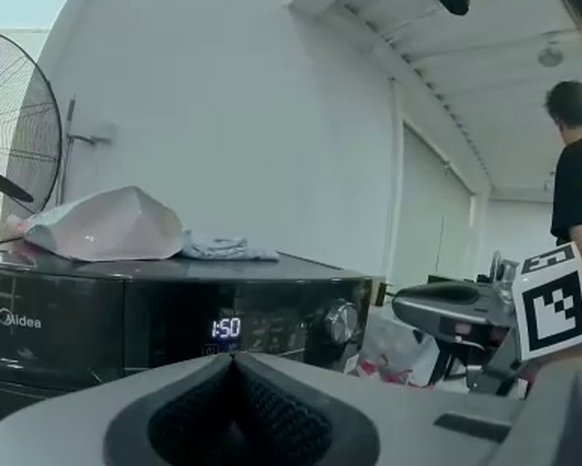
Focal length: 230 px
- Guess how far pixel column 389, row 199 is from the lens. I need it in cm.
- It's 190.0 cm away.
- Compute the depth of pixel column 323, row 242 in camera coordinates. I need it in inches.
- I'd estimate 54.9 in.
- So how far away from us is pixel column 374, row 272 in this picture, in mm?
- Around 1815 mm.
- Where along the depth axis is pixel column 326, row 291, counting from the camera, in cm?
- 30.6 cm or so.
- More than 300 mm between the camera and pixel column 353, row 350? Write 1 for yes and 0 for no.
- 1
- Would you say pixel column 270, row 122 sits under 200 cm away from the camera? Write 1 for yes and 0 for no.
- 1
